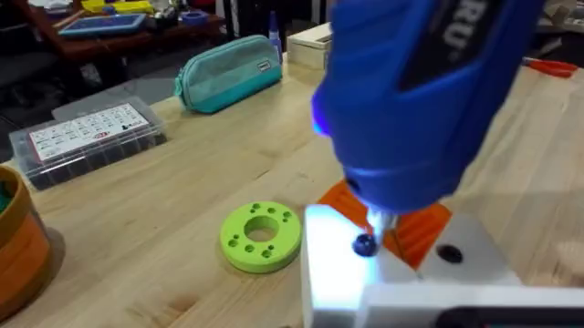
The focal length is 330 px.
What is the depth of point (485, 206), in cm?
41.2
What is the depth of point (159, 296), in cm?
32.2
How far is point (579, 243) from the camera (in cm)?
36.5
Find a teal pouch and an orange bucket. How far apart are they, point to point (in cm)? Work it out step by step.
Teal pouch: at (234, 69), depth ≈ 63.5 cm
Orange bucket: at (25, 246), depth ≈ 29.7 cm
Offset across the image ≈ 28.9 cm
Depth offset = 63.5 - 29.7 = 33.8 cm
Total distance = √(offset across the image² + depth offset²) = √(28.9² + 33.8²) = 44.5 cm
